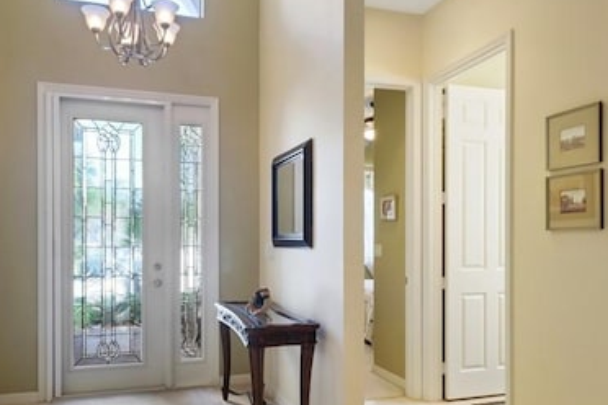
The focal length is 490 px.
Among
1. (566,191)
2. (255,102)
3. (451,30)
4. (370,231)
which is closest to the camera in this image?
(566,191)

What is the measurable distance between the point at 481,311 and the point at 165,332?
8.85 feet

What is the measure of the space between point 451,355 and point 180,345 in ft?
7.62

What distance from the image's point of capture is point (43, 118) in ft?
13.0

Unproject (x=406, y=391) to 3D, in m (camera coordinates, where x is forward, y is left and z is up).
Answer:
(3.99, -0.85, -1.59)

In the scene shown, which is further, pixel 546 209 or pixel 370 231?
pixel 370 231

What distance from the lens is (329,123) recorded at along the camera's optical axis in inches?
117

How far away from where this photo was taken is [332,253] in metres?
2.86

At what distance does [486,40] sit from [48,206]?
3524mm

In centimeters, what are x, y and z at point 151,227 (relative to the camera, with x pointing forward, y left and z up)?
(425, 135, -23)

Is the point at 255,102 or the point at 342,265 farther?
the point at 255,102

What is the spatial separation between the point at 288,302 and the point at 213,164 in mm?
1517

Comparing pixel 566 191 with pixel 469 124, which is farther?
pixel 469 124

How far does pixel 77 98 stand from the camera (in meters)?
4.11

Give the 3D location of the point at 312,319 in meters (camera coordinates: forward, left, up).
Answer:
(3.11, -0.06, -0.76)

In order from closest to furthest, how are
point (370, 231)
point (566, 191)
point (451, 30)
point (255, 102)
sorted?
1. point (566, 191)
2. point (451, 30)
3. point (255, 102)
4. point (370, 231)

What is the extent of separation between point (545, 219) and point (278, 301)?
2002 millimetres

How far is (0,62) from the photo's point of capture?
12.8ft

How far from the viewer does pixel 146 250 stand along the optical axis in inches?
166

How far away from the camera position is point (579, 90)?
2699 millimetres

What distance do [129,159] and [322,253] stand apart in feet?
7.11

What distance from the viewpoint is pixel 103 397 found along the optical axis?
3.87 metres

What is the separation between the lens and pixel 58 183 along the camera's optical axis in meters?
3.98
